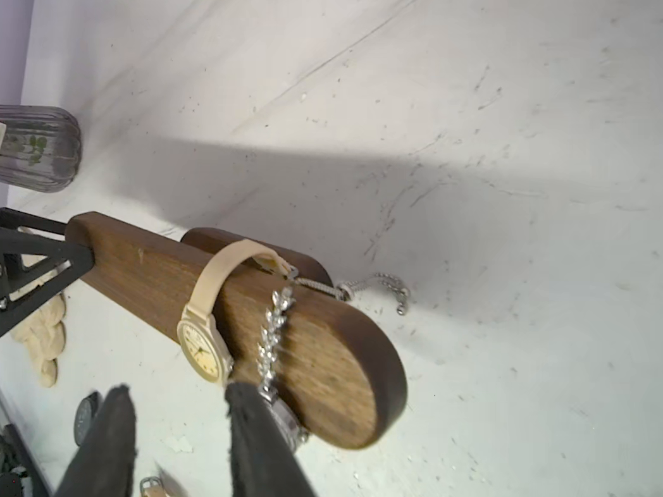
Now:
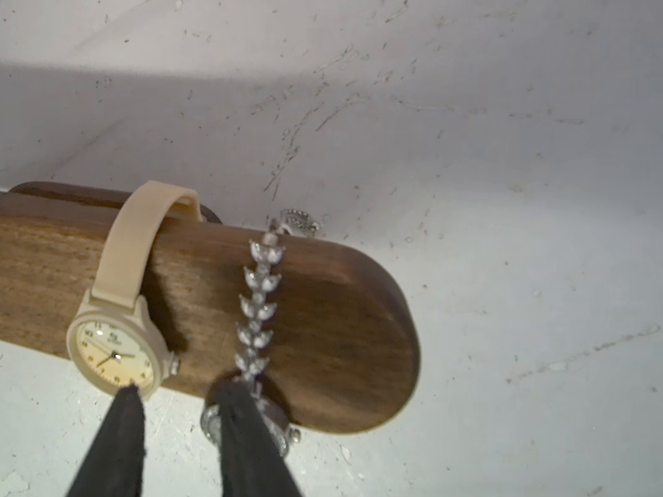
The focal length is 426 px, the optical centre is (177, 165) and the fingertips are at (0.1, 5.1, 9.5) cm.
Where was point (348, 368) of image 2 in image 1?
[334, 395]
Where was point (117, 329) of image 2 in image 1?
[199, 333]
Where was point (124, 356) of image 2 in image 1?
[205, 352]
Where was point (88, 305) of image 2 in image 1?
[185, 314]
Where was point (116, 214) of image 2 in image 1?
[209, 260]
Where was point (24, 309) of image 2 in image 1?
[166, 312]
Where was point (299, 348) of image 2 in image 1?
[305, 372]
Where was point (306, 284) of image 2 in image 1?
[304, 327]
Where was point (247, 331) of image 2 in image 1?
[264, 351]
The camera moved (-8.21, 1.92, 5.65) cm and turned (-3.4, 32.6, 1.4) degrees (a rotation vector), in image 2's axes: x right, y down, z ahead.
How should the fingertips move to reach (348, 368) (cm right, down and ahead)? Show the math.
Match in image 1: (334, 395)
Lens distortion: small
With the camera's turn undone = (334, 395) rotated by (3.4, -32.6, -1.4) degrees = (88, 354)
Parallax in x = 88 - 348 = -260 px
Pixels from centre = 88 - 177 = -89 px
Depth = (focal length × move right - pixels from centre × move ahead) / parallax = (426 × (-8.21) - (-89) × 5.65) / (-260) = (-3497.46 - (-502.85)) / (-260) = -2994.61 / (-260) = 11.5 cm
Right of the camera ≈ 4.6 cm
Down from the camera ≈ 5.1 cm
Offset = (right, down, depth) - fingertips = (4.6, 5.1, 11.5) - (0.1, 5.1, 9.5) = (4.5, 0.0, 2.0) cm
Between the fingers? no
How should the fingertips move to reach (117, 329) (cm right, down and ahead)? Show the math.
Match in image 1: (199, 333)
Lens distortion: small
With the camera's turn undone = (199, 333) rotated by (3.4, -32.6, -1.4) degrees = (-58, 328)
Parallax in x = -58 - 117 = -175 px
Pixels from centre = -58 - 177 = -235 px
Depth = (focal length × move right - pixels from centre × move ahead) / parallax = (426 × (-8.21) - (-235) × 5.65) / (-175) = (-3497.46 - (-1327.75)) / (-175) = -2169.71 / (-175) = 12.4 cm
Right of the camera ≈ -1.7 cm
Down from the camera ≈ 4.5 cm
Offset = (right, down, depth) - fingertips = (-1.7, 4.5, 12.4) - (0.1, 5.1, 9.5) = (-1.8, -0.6, 2.9) cm
Between the fingers? no
